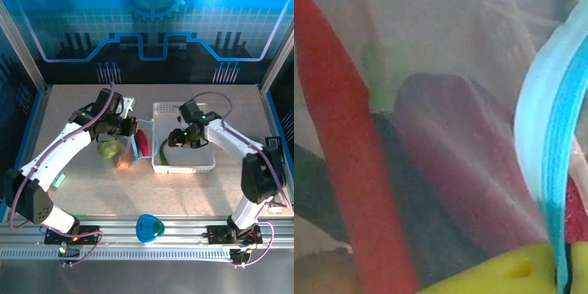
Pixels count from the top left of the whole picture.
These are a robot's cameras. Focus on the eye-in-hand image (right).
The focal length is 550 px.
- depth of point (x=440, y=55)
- Approximately 308 millimetres.
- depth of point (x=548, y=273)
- Approximately 80 millimetres.
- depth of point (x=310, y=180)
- Approximately 301 millimetres.
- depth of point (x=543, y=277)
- Approximately 79 millimetres.
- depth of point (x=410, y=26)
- Approximately 311 millimetres.
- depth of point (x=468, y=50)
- Approximately 310 millimetres.
